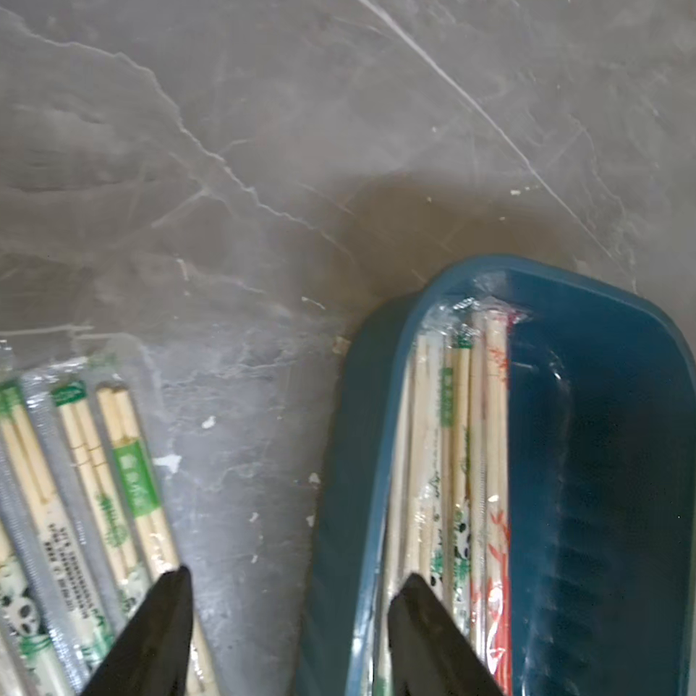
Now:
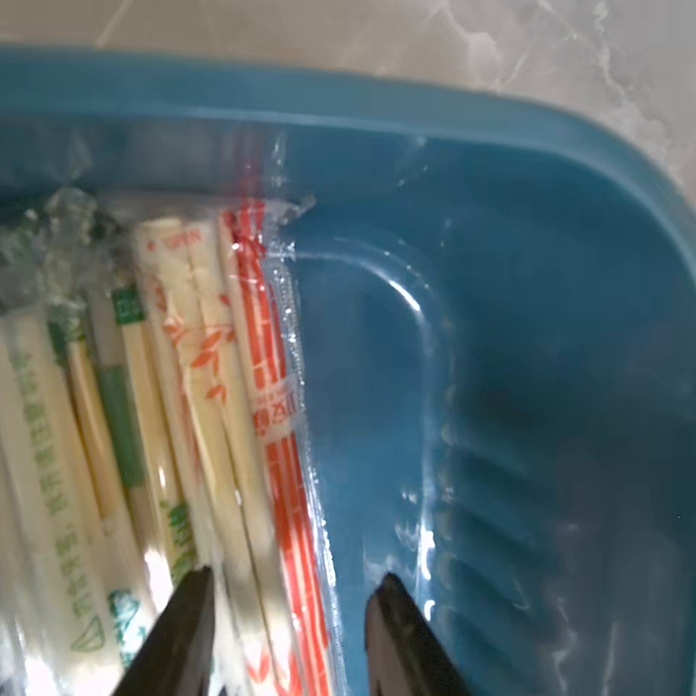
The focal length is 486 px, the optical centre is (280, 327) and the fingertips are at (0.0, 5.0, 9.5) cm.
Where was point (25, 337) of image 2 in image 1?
[447, 342]
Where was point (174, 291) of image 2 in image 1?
[492, 337]
